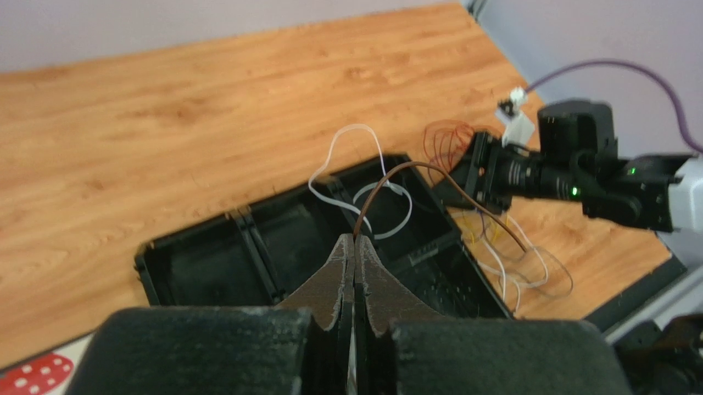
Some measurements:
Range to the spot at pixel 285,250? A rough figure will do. 494 millimeters
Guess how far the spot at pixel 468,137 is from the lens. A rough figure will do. 659 millimeters
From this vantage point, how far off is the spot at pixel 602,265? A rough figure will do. 585 millimeters
